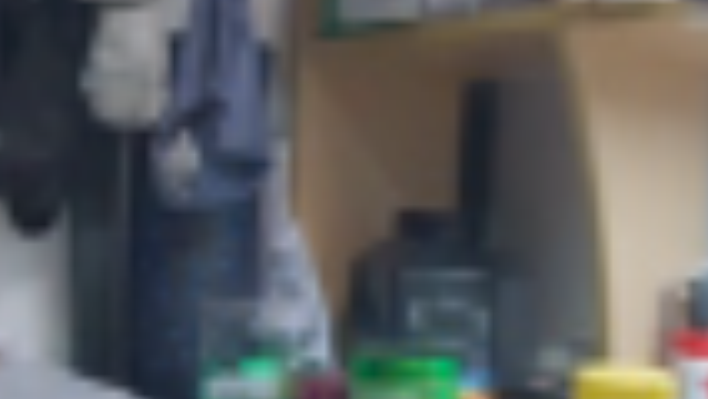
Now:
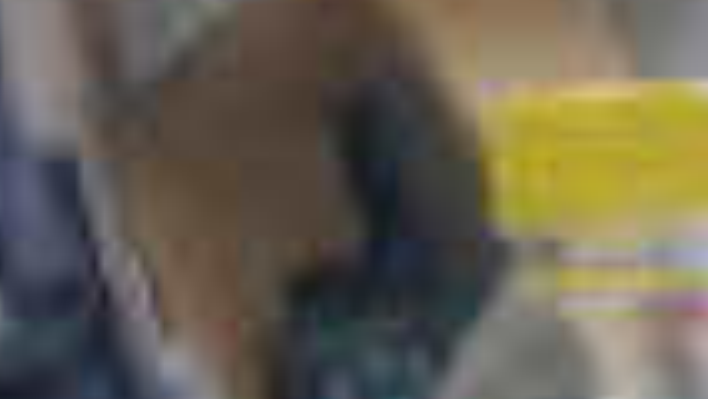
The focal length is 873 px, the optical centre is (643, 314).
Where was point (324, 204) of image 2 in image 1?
[435, 156]
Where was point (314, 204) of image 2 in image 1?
[428, 153]
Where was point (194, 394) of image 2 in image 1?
[299, 267]
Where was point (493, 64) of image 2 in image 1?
[623, 133]
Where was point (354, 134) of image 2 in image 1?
[475, 108]
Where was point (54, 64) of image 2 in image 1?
out of view
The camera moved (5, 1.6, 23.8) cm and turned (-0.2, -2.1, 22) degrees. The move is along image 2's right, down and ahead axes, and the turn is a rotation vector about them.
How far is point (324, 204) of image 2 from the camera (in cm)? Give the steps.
Match in image 1: (435, 156)
Lens distortion: too large to triangulate
Estimated depth ≈ 89.6 cm
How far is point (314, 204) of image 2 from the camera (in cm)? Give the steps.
Match in image 1: (428, 153)
Lens distortion: too large to triangulate
Estimated depth ≈ 88.4 cm
